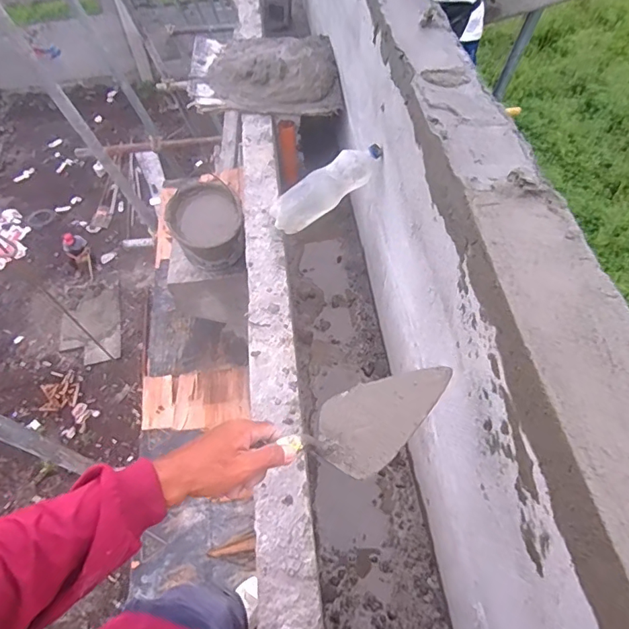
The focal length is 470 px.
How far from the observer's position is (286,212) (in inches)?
44.04

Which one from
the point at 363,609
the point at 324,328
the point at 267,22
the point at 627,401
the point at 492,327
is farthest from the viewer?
the point at 267,22

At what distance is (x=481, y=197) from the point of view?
1.879ft

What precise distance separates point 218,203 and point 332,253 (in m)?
0.379

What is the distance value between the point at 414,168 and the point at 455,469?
1.633 ft

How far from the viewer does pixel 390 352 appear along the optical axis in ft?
3.852

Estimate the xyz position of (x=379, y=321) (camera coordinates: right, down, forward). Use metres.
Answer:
(0.177, 0.019, 1.285)

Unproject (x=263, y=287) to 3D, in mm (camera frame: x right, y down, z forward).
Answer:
(-115, -59, 1055)

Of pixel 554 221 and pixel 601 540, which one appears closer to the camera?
pixel 601 540

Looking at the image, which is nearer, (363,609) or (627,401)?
(627,401)

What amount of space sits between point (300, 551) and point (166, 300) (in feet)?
4.177

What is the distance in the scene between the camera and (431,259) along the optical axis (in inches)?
29.82

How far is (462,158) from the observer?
0.621 m

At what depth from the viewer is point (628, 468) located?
38.6 centimetres

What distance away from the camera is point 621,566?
0.349 m

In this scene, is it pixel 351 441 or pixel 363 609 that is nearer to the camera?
pixel 351 441

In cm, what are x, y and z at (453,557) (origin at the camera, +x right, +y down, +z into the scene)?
(24.2, 42.2, 81.9)

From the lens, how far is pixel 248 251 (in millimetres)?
1113

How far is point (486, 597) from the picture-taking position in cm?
67.4

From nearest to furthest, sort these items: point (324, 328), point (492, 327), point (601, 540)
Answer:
point (601, 540) → point (492, 327) → point (324, 328)

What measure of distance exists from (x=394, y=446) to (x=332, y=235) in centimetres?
107.9

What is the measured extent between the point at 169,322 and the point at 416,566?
1.210 metres
